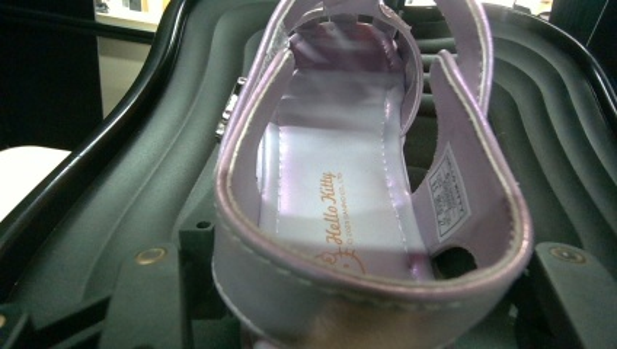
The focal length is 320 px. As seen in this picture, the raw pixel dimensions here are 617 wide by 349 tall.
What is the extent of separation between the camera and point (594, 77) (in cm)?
19.6

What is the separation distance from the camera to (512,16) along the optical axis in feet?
0.733

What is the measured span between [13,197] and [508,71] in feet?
1.438

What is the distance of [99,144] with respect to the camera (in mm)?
126

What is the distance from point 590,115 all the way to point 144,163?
0.241 metres

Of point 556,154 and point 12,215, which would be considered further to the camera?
point 556,154

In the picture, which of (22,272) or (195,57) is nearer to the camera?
(22,272)

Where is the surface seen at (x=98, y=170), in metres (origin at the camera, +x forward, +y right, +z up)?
(0.125, -0.084, 0.002)

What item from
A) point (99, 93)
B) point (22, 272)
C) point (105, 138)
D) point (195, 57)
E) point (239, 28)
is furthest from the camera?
point (99, 93)

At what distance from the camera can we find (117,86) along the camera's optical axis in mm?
1129

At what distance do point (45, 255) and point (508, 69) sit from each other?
258 millimetres

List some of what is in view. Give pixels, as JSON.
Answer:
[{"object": "lilac sandal", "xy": [349, 181]}]

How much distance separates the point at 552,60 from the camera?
0.209 meters

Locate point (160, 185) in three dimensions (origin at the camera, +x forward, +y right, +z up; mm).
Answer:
(130, -61, -4)

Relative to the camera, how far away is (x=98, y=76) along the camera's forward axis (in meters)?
1.062

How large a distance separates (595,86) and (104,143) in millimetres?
271

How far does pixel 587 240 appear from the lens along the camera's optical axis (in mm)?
136

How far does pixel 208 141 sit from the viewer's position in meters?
0.148
